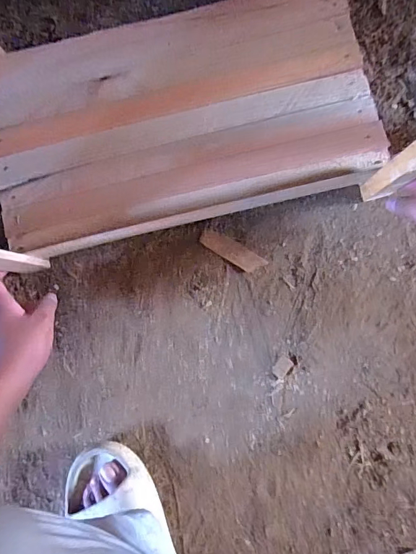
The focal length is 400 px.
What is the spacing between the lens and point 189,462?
0.540 m

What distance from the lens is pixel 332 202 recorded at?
55.5cm

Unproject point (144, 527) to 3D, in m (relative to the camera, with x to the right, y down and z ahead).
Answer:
(-0.072, 0.285, 0.450)

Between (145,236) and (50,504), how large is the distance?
0.398 m

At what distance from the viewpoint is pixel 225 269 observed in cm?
56.1

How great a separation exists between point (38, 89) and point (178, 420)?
1.607 ft

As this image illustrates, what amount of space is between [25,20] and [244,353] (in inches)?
23.15

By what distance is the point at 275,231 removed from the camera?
0.558m

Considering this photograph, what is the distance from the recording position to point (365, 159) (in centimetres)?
52.0

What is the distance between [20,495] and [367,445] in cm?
48.4

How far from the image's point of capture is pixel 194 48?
53.3 cm

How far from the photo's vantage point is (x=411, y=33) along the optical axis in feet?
1.835

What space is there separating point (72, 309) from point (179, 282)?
0.156 m

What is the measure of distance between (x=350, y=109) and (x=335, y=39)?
101 millimetres

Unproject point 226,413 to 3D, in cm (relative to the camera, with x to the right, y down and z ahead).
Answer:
(2.5, 18.9, 54.8)

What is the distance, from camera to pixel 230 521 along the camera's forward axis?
53.2 cm

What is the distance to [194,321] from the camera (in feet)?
1.838

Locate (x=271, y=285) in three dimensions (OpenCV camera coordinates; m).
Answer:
(0.089, 0.013, 0.556)
